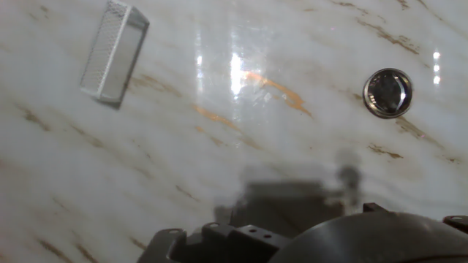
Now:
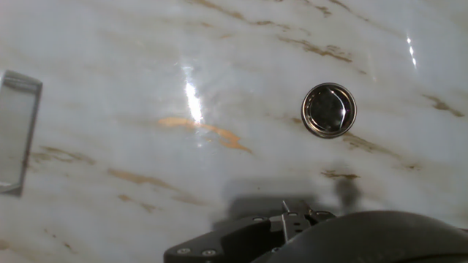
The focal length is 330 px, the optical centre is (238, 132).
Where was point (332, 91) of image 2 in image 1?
[395, 77]
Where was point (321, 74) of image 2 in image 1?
[388, 60]
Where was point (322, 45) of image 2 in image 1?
[395, 34]
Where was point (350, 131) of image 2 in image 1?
[404, 115]
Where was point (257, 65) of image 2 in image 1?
[333, 41]
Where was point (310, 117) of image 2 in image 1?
[371, 96]
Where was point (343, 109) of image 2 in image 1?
[402, 94]
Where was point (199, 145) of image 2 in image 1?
[268, 100]
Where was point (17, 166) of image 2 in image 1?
[119, 86]
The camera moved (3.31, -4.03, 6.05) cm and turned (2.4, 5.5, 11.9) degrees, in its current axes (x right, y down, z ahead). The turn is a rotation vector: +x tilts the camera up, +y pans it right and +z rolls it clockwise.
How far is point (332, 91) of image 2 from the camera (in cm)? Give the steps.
Same point in image 1: (395, 77)
Lens distortion: small
Corrected for the turn = (395, 77) rotated by (-2.4, -5.5, -11.9) degrees = (344, 66)
Disparity in y = 66 - 91 = -25 px
Pixels from centre = 66 - 132 = -66 px
Depth = (focal length * move down - pixels from centre * move ahead) / disparity = (330 * (-4.03) - (-66) * 6.05) / (-25) = (-1329.9 - (-399.3)) / (-25) = -930.6 / (-25) = 37.2 cm
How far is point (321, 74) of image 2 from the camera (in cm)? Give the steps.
Same point in image 1: (388, 60)
Lens distortion: small
Corrected for the turn = (388, 60) rotated by (-2.4, -5.5, -11.9) degrees = (335, 52)
Disparity in y = 52 - 74 = -22 px
Pixels from centre = 52 - 132 = -80 px
Depth = (focal length * move down - pixels from centre * move ahead) / disparity = (330 * (-4.03) - (-80) * 6.05) / (-22) = (-1329.9 - (-484)) / (-22) = -845.9 / (-22) = 38.4 cm
